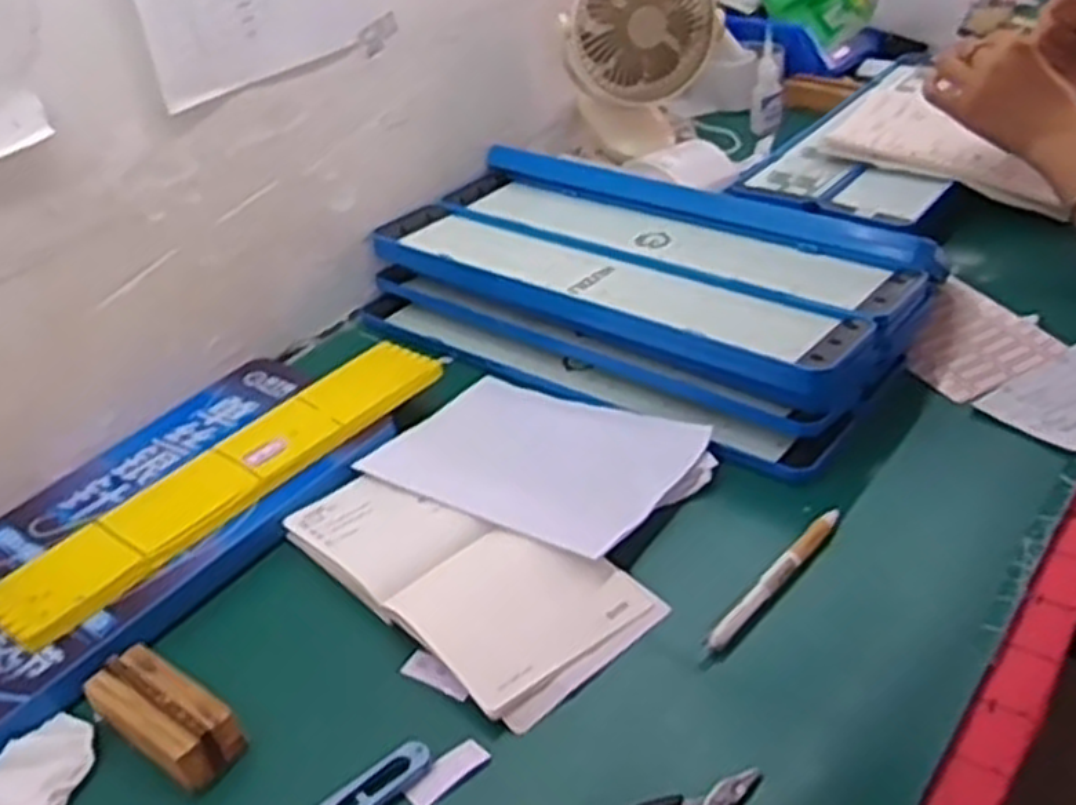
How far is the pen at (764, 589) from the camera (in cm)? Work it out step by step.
Edge pixels: (839, 510), (707, 649)
Real size parallel to the image plane ≈ 11.6 cm
Size in pixels = sqrt((839 - 707)^2 + (649 - 510)^2) = 192 px
Focal length ≈ 1020 px
Distance = focal length * real size / size in pixels = 1020 * 11.6 / 192 = 61.6 cm
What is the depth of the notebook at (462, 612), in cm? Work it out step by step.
Edge pixels: (355, 478), (584, 683)
Real size parallel to the image plane ≈ 19.5 cm
Size in pixels = sqrt((584 - 355)^2 + (683 - 478)^2) = 307 px
Distance = focal length * real size / size in pixels = 1020 * 19.5 / 307 = 64.8 cm
